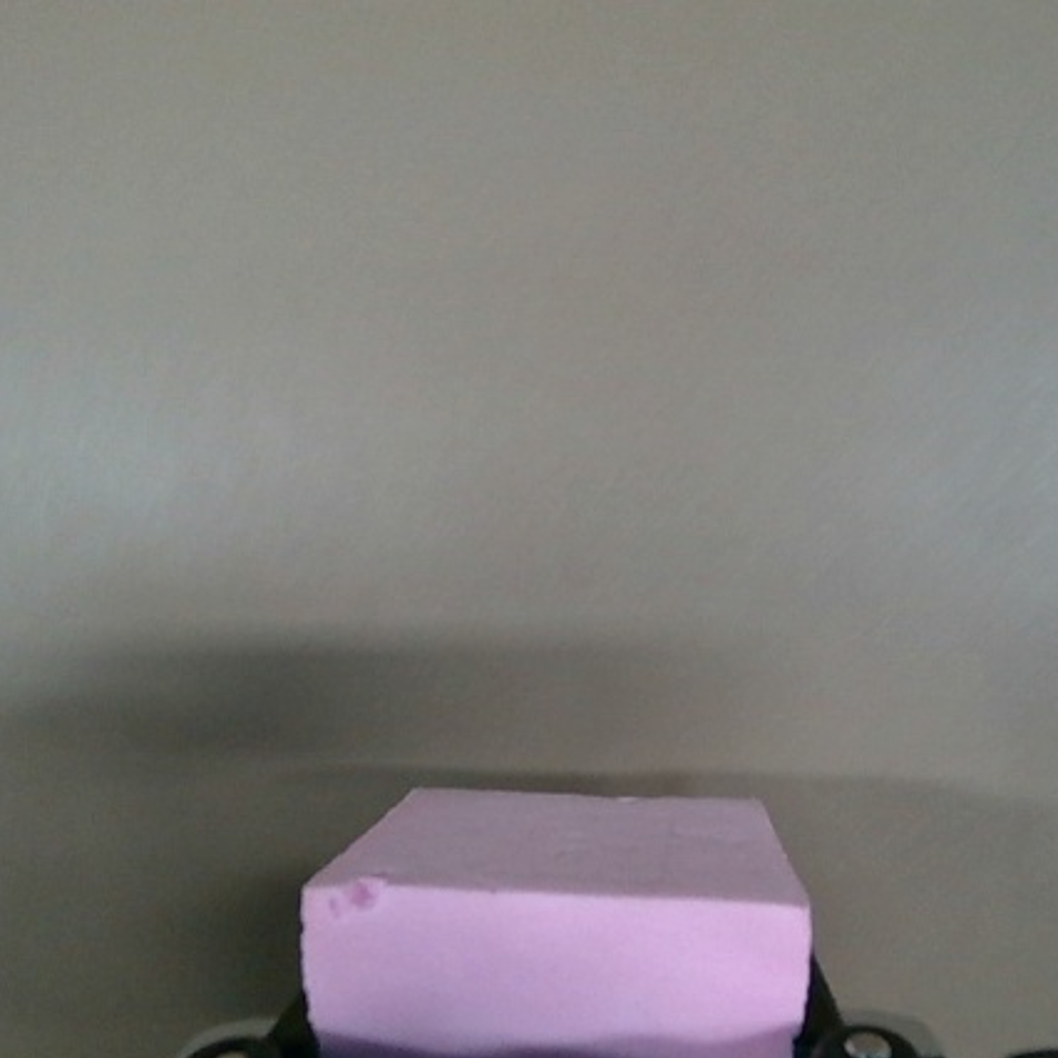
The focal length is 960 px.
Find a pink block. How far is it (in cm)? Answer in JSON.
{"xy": [560, 982], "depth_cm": 11.9}
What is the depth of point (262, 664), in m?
0.24
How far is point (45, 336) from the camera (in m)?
0.25
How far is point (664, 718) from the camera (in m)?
0.23
